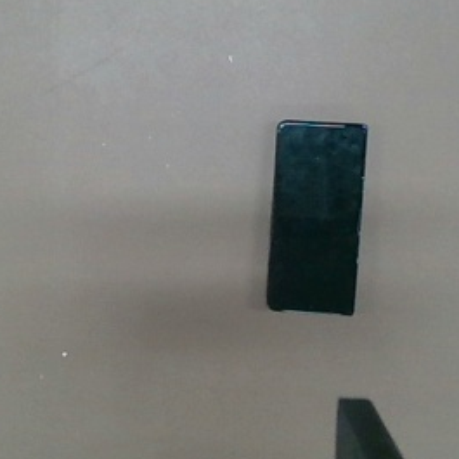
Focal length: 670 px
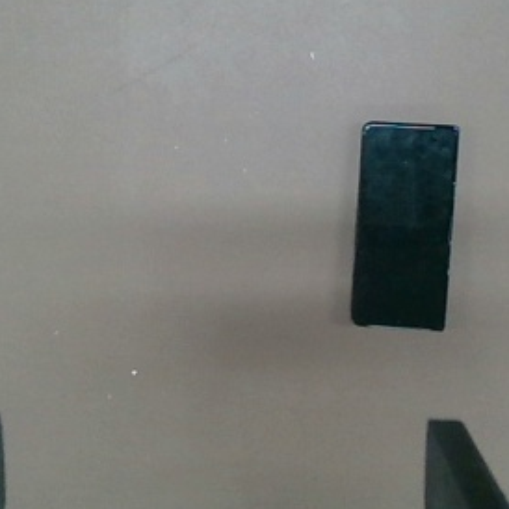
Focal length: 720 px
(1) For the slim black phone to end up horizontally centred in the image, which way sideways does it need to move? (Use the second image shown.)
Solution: left
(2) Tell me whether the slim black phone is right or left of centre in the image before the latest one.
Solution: right
